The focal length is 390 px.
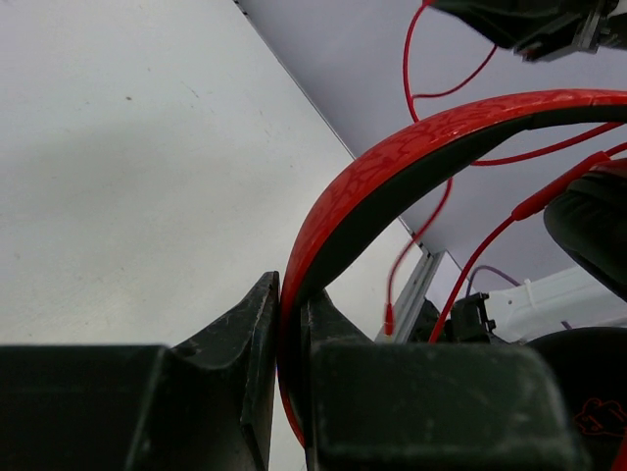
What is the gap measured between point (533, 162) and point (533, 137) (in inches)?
1.82

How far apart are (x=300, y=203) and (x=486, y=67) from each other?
42.1 cm

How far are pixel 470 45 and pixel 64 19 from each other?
0.637 m

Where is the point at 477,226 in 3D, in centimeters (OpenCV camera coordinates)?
(36.8, -2.8, 82.3)

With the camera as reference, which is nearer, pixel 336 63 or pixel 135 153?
pixel 135 153

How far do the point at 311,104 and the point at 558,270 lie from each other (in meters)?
0.616

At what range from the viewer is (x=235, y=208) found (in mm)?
532

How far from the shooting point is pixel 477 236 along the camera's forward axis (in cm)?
83.5

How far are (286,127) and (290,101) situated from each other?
79 millimetres

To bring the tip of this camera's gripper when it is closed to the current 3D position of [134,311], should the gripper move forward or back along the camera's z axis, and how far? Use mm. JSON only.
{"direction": "forward", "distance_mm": 234}

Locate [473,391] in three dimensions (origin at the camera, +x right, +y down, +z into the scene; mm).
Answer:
(14, 12, 31)

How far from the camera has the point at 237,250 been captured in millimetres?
501

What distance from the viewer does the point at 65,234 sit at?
0.372 metres

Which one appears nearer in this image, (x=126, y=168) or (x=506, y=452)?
(x=506, y=452)

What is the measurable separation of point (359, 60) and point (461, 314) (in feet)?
1.749

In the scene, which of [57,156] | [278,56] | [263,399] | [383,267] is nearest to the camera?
[263,399]

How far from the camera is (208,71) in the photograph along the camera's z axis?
2.046 ft

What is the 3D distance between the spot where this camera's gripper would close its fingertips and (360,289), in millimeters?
492

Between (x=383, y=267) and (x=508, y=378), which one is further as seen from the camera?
(x=383, y=267)

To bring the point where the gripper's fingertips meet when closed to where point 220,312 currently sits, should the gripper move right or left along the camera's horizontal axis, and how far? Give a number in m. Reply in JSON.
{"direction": "left", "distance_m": 0.094}

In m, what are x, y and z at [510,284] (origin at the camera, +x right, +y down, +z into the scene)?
(0.453, 0.099, 0.846)

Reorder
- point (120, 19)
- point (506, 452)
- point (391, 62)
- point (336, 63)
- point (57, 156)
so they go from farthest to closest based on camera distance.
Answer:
point (336, 63)
point (391, 62)
point (120, 19)
point (57, 156)
point (506, 452)

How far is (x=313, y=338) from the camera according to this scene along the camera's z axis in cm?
8.2

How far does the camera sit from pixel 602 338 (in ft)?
0.507

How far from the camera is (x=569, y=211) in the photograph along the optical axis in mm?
125

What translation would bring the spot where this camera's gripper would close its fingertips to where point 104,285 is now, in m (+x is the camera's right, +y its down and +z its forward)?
(-0.193, 0.028, 0.226)

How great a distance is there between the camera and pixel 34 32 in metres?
0.448
